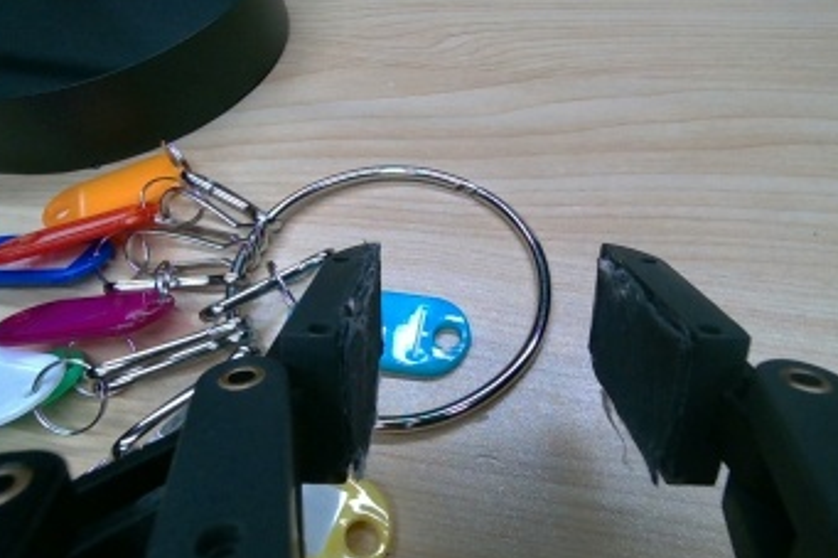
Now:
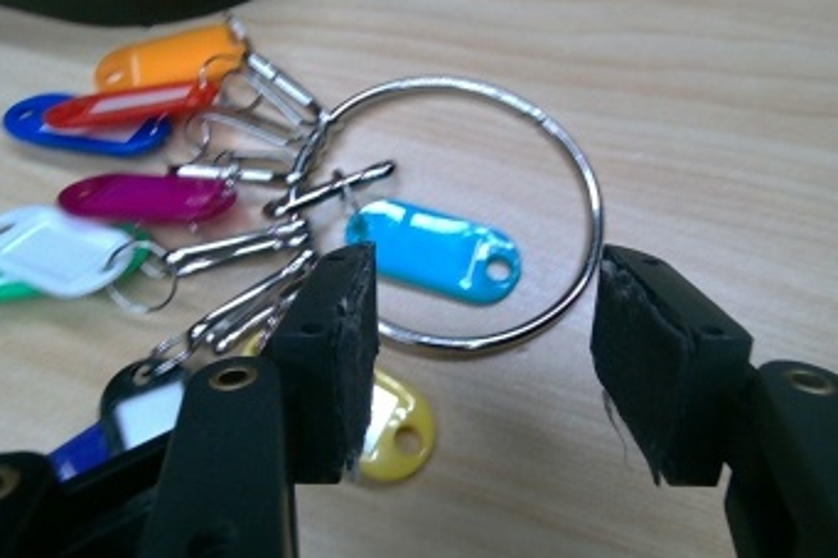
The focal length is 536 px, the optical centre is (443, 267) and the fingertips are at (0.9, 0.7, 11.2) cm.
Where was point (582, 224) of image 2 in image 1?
[529, 281]
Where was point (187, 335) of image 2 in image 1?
[114, 449]
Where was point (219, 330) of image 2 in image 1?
[151, 437]
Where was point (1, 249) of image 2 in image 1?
out of view
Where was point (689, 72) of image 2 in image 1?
[613, 128]
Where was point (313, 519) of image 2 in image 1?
out of view
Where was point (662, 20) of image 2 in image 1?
[580, 89]
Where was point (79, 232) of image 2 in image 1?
[11, 362]
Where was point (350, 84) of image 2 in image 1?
[288, 187]
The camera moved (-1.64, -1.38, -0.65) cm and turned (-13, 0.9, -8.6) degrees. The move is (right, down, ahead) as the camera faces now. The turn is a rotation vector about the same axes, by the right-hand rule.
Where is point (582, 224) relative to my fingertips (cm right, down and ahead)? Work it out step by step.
Same point in image 1: (529, 281)
Lens distortion: small
With the camera's turn undone = (529, 281) rotated by (13, -0.9, 8.6) degrees = (528, 171)
Parallax in x = 528 - 582 = -54 px
Pixels from centre = 528 - 443 = 85 px
Depth = (focal length * move right - pixels from centre * move ahead) / parallax = (536 * (-1.64) - 85 * (-0.65)) / (-54) = (-879.04 - (-55.25)) / (-54) = -823.79 / (-54) = 15.3 cm
Right of the camera = (x - centre x) * depth / focal length = (582 - 443) * 15.3 / 536 = 4.0 cm
Down from the camera = (y - centre y) * depth / focal length = (224 - 267) * 15.3 / 536 = -1.2 cm
From the fingertips = (right, down, depth) - fingertips = (4.0, -1.2, 15.3) - (0.9, 0.7, 11.2) = (3.1, -1.9, 4.1) cm
Is that point where the fingertips would close? no
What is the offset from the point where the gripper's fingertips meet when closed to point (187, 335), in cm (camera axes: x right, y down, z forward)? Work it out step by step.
Same point in image 1: (114, 449)
Lens distortion: small
With the camera's turn undone = (114, 449) rotated by (13, -0.9, 8.6) degrees = (101, 273)
Parallax in x = 101 - 187 = -86 px
Pixels from centre = 101 - 443 = -342 px
Depth = (focal length * move right - pixels from centre * move ahead) / parallax = (536 * (-1.64) - (-342) * (-0.65)) / (-86) = (-879.04 - 222.3) / (-86) = -1101.34 / (-86) = 12.8 cm
Right of the camera = (x - centre x) * depth / focal length = (187 - 443) * 12.8 / 536 = -6.1 cm
Down from the camera = (y - centre y) * depth / focal length = (335 - 267) * 12.8 / 536 = 1.6 cm
From the fingertips = (right, down, depth) - fingertips = (-6.1, 1.6, 12.8) - (0.9, 0.7, 11.2) = (-7.0, 0.9, 1.6) cm
Is that point where the fingertips would close? no
